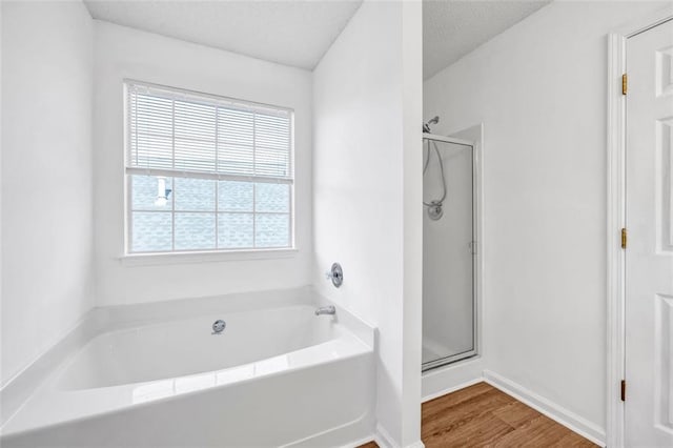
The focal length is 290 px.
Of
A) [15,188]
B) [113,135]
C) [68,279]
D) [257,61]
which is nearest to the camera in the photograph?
[15,188]

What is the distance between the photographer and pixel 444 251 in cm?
234

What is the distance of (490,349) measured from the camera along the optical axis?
208 centimetres

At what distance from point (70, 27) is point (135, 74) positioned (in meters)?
0.42

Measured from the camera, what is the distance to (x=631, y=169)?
1390mm

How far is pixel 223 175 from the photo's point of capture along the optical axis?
2225mm

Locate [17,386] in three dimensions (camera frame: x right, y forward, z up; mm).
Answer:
(-1201, 1090, -612)

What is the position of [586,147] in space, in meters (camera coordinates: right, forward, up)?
(1.35, 1.57, 0.41)

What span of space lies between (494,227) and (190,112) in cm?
237

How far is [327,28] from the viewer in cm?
196

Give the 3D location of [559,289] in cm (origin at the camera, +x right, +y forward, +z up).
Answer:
(130, 169, -38)

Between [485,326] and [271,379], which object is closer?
[271,379]

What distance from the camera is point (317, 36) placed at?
79.9 inches

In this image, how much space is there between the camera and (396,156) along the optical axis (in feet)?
4.62

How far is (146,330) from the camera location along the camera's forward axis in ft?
6.26

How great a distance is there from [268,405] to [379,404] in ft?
1.98

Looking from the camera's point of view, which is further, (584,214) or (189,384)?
(584,214)

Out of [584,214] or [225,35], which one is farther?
[225,35]

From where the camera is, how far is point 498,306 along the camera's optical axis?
2043 mm

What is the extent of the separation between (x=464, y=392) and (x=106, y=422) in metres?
1.96

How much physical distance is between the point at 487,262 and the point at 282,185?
5.60ft

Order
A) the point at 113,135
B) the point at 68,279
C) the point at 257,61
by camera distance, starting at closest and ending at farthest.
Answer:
the point at 68,279, the point at 113,135, the point at 257,61

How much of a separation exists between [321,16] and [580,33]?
148 centimetres
